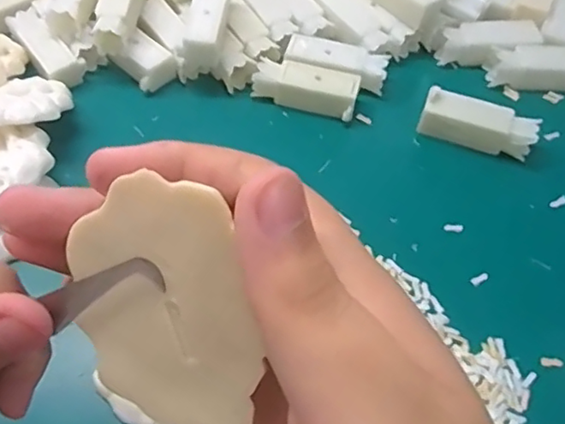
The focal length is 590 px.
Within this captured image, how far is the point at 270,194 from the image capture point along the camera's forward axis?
0.120m

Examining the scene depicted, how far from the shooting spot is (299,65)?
35.6cm

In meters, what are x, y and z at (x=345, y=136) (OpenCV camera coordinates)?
(0.035, -0.043, 0.352)

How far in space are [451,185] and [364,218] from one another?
56mm

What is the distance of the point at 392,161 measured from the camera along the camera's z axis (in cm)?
34.2

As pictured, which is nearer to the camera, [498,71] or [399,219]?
[399,219]

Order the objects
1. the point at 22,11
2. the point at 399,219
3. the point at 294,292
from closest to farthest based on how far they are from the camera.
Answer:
the point at 294,292
the point at 399,219
the point at 22,11

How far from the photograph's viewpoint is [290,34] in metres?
0.369

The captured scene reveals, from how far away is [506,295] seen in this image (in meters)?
0.298

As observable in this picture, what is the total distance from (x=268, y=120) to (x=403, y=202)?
0.307 ft

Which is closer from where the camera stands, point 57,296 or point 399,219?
point 57,296

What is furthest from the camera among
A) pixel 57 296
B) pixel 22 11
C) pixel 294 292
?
pixel 22 11

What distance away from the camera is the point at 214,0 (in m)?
0.352

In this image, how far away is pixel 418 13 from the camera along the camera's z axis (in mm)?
370

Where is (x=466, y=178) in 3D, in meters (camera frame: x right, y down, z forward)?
(0.100, -0.018, 0.340)

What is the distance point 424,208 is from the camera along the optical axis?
1.069ft

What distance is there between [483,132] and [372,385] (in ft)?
0.847

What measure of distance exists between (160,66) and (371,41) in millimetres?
129

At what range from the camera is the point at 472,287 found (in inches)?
11.79

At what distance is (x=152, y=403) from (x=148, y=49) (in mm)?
252

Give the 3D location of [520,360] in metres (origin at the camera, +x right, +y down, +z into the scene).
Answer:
(0.107, 0.068, 0.279)

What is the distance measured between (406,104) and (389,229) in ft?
0.300
